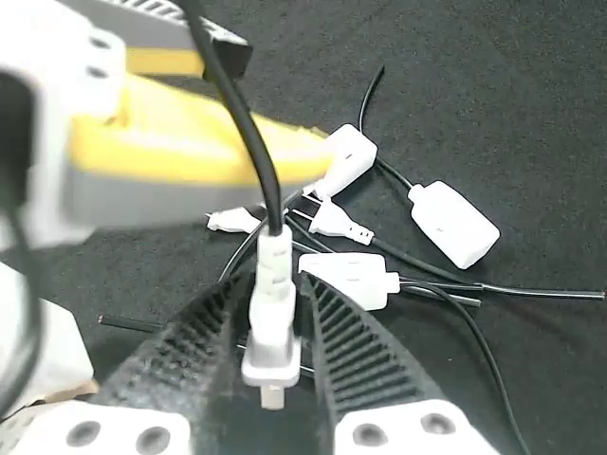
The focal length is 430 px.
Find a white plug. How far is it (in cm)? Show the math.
Pixel: (448, 218)
Edges: (415, 185), (484, 254)
Span in pixels = sqrt((484 - 415)^2 + (254 - 185)^2) = 98 px
Actual span: about 5.6 cm
Distance = focal length * actual span / span in pixels = 430 * 5.6 / 98 = 24.6 cm
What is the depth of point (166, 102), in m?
0.086
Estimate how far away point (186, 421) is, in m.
0.074
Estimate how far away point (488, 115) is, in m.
0.309
